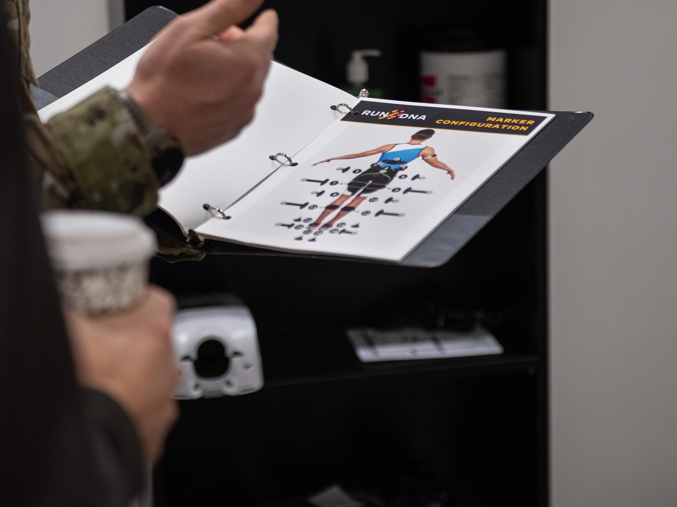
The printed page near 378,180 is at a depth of 1.46 m.
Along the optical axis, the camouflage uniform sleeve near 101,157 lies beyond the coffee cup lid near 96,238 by 0.30 m.
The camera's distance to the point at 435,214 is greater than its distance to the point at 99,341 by 0.41 m.
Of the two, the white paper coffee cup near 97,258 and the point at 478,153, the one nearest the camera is the white paper coffee cup near 97,258.
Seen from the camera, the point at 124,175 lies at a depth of 1.24 m.
